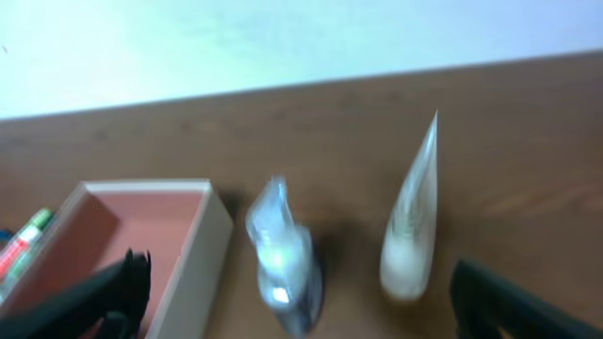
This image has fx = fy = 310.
how far away is pixel column 470, row 184 from the camera in this shot
I need it in cm. Just the number.
41.6
Depth estimate for pixel column 23, row 21, please. I need it in cm. Just the number.
57.9
At what distance from the camera does pixel column 130, row 105 appear, in cm? Just the number.
70.5
